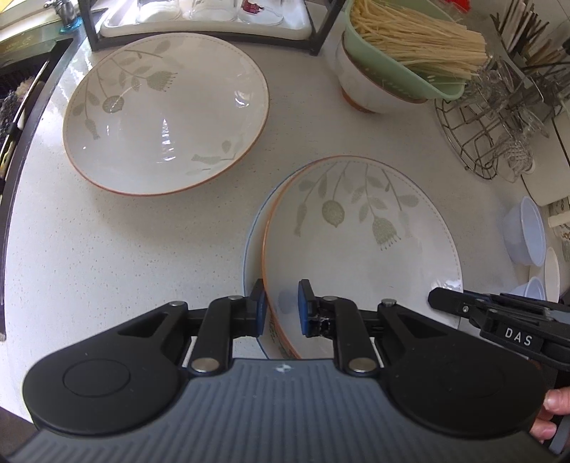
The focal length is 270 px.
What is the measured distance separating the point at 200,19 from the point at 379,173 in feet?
0.947

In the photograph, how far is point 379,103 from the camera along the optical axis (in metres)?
0.237

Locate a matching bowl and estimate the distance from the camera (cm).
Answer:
[165,110], 21.8 cm

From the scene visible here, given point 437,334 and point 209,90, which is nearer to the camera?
point 437,334

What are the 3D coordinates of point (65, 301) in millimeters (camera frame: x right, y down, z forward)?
(-176, 62, 154)

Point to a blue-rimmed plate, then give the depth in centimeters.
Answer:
(254, 249), 16.6 centimeters

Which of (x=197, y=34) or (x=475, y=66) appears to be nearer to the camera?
(x=475, y=66)

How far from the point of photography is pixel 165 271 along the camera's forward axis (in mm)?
186

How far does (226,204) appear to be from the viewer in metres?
0.214

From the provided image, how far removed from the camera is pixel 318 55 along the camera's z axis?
296mm

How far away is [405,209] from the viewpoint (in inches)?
8.76

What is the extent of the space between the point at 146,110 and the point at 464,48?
31.2 cm

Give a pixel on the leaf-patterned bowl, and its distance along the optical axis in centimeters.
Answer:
(360,249), 21.9 centimeters

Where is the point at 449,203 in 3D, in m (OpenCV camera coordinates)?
(0.207, -0.025, 0.290)

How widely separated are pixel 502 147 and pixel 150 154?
456 millimetres

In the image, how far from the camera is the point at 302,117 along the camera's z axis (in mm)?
258

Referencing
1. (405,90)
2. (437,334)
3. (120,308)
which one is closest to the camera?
(437,334)

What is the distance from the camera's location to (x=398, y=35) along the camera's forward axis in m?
0.183

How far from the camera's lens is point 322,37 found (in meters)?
0.265

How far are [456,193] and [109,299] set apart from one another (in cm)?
39.7
